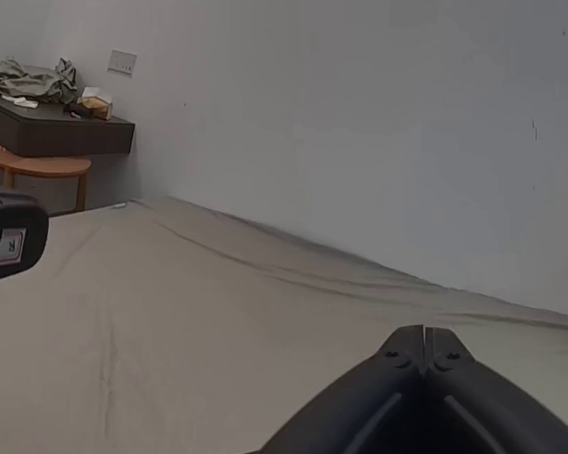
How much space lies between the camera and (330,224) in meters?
1.493

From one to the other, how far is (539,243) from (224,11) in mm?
1561

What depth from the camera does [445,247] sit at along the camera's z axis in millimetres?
1353

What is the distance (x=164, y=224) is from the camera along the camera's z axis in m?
1.380

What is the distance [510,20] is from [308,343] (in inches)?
49.37

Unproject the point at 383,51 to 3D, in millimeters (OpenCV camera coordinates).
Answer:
(333, -633, 1298)

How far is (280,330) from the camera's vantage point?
0.920 m

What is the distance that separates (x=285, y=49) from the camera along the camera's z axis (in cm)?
143.4

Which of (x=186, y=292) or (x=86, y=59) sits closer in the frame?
(x=186, y=292)

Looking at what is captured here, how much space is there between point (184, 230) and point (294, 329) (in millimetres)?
610

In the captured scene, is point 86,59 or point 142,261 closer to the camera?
point 142,261

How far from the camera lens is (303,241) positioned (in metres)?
1.530

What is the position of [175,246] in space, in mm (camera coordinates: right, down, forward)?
(-342, 66, 1247)

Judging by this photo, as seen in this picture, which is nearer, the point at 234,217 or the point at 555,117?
the point at 555,117

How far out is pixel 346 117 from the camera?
1.394 metres

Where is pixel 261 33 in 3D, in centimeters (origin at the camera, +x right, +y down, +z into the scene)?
(-12.6, -74.8, 145.8)

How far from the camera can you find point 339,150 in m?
1.427

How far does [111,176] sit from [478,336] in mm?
1715

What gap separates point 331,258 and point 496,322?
61.0cm

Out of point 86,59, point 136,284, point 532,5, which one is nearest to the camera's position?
point 136,284

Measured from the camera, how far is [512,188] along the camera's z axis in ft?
4.010

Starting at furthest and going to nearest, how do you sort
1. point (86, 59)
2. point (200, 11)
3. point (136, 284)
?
point (86, 59) → point (200, 11) → point (136, 284)

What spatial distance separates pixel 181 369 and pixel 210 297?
298 millimetres
